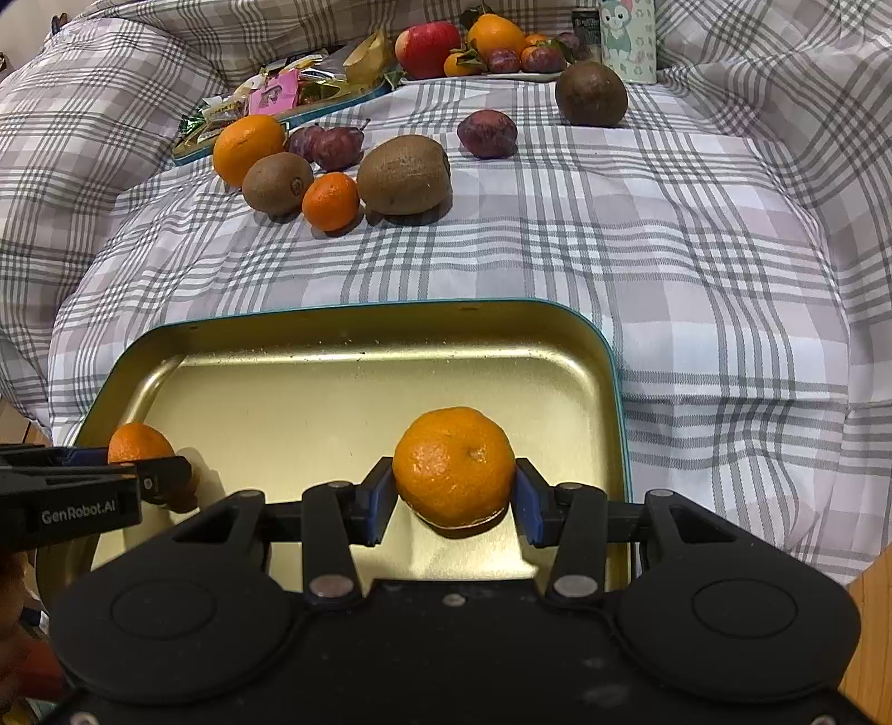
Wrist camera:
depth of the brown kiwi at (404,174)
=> 225mm.
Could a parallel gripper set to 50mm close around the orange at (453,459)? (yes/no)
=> Yes.
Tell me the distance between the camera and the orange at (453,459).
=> 125mm.
